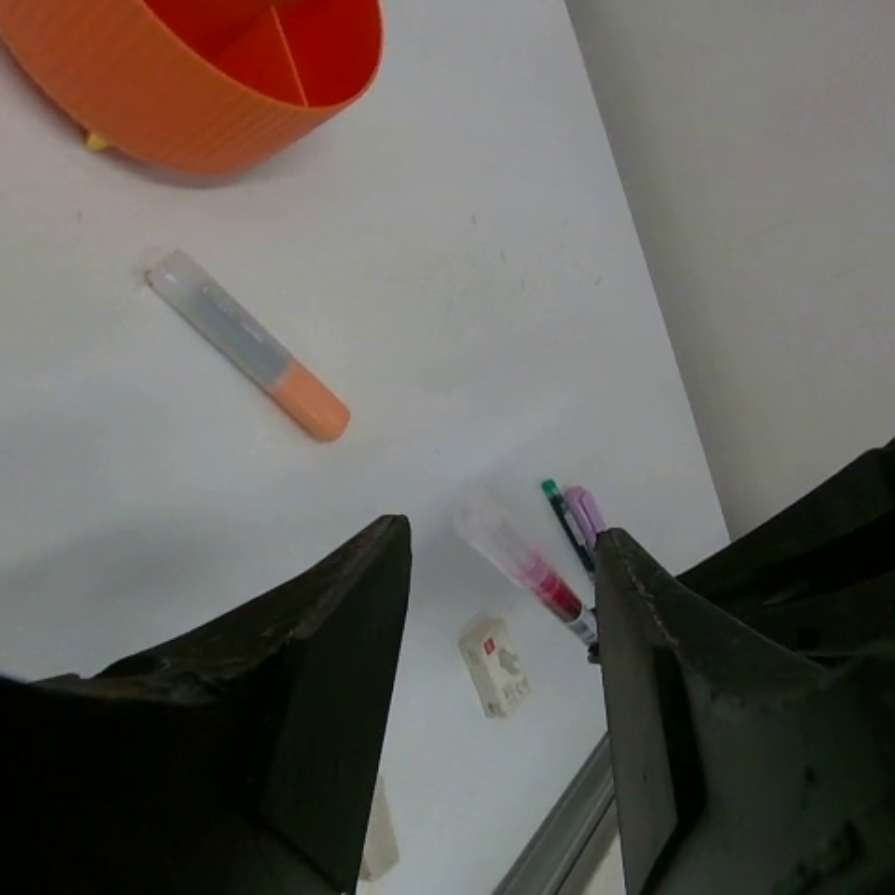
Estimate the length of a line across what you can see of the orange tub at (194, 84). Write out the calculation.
True size ≈ 13.3 cm
Opposite edges: (40, 86), (366, 86)
Apparent size = 366 − 40 = 326 px
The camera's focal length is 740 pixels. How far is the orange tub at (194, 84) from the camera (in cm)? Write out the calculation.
Depth = focal length × true size / apparent size = 740 × 13.3 / 326 = 30.2 cm
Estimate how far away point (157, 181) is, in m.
0.345
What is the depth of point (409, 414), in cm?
45.6
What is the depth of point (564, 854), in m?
0.499
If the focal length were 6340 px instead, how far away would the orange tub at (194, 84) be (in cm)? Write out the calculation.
Depth = focal length × true size / apparent size = 6340 × 13.3 / 326 = 258.7 cm
